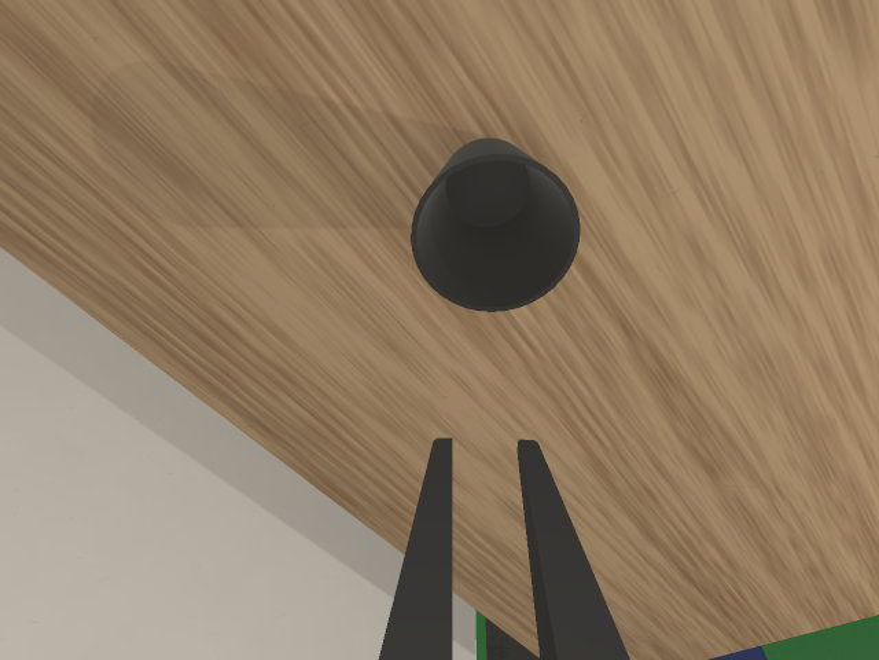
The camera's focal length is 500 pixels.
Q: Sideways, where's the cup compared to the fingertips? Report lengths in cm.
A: Right: 2.1 centimetres.
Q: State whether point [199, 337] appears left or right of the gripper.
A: Left.
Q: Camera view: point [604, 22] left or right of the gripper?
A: Right.
